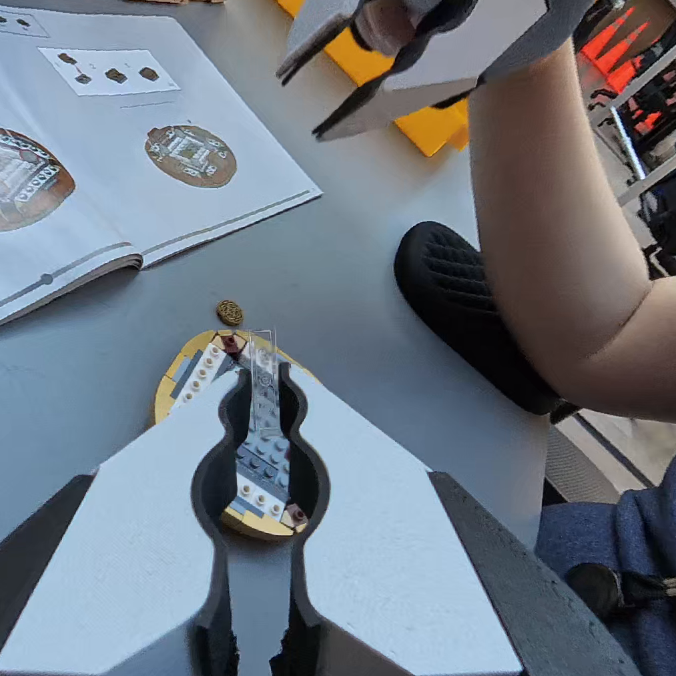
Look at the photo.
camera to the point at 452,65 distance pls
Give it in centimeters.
21.7
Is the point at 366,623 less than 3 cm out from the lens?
no
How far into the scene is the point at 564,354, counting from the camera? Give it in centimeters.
43.4
